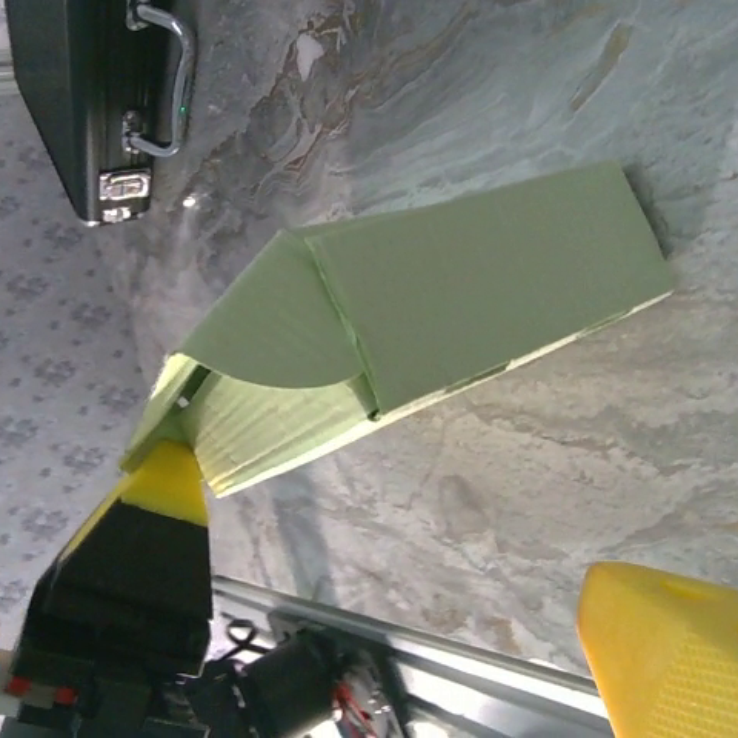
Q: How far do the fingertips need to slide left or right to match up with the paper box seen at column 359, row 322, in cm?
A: For the paper box seen at column 359, row 322: 1.6 centimetres right.
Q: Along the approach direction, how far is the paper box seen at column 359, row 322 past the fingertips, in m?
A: Estimated 0.050 metres.
